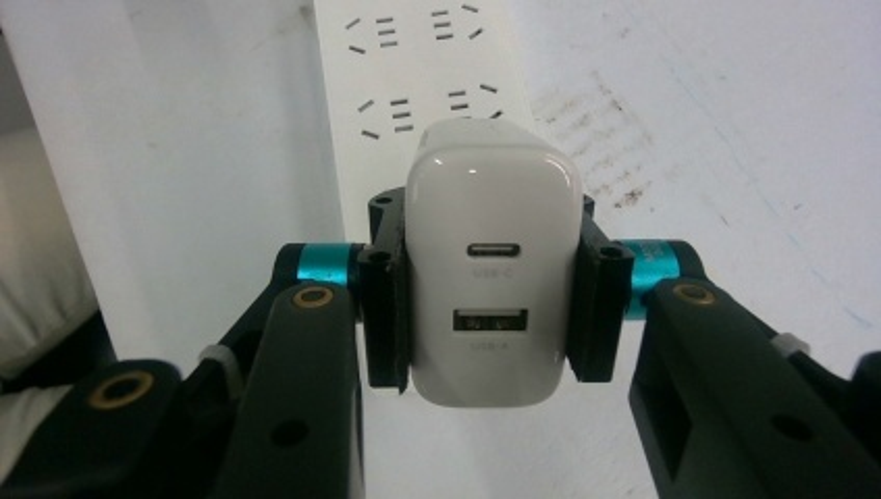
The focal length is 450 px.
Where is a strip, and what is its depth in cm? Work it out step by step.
Pixel: (416, 71)
Opposite edges: (331, 122), (523, 96)
Span in pixels = √((523 - 331)² + (122 - 96)²) = 194 px
Physical span ≈ 8.3 cm
Distance = focal length · physical span / span in pixels = 450 · 8.3 / 194 = 19.3 cm
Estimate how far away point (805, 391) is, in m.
0.054
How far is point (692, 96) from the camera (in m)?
0.233
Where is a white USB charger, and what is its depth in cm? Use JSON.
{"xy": [493, 281], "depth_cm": 8.4}
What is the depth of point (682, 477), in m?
0.061
